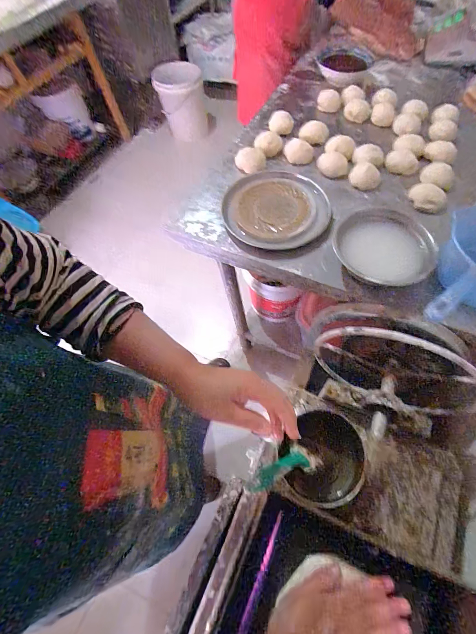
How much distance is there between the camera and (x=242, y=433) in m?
1.081

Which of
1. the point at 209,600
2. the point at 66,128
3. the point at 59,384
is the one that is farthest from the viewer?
the point at 66,128

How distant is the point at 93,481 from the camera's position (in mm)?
310

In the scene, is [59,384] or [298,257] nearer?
[59,384]

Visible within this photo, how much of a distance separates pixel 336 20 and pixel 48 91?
1.561m

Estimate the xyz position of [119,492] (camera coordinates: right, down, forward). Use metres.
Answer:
(-0.130, 0.200, 0.353)

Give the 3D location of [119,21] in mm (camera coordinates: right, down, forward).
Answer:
(-603, -1570, 1633)

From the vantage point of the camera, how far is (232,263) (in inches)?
26.50

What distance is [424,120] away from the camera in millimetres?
761

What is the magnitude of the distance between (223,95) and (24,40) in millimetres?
1170

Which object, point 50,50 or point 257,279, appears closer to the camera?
point 257,279

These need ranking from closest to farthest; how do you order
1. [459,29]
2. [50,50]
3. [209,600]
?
[209,600] → [459,29] → [50,50]

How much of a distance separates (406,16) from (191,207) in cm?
114.2

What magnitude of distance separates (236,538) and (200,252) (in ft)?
1.897

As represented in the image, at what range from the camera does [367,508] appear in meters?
0.471

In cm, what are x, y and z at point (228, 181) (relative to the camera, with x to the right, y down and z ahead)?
(-1.4, -32.7, 71.0)

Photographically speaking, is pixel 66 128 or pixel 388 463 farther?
pixel 66 128

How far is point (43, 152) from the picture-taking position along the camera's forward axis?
1.956 m

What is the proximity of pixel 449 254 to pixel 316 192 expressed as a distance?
326 mm

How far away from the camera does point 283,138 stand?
2.515 ft

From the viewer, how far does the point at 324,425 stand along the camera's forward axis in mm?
524

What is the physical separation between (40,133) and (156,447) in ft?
7.091

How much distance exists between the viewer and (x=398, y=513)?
462 mm
